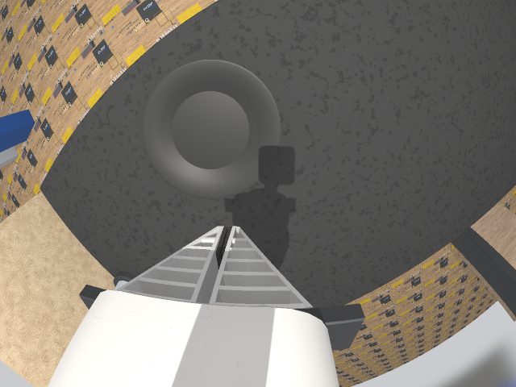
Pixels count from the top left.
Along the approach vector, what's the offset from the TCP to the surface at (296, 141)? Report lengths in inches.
~10.1 in.
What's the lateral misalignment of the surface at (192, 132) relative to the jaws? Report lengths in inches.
Left: 3.9 in.
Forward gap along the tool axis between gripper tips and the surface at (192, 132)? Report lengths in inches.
~9.6 in.
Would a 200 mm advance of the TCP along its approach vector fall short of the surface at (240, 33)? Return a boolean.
True
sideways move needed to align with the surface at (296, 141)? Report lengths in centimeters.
Right: 5.8 cm.
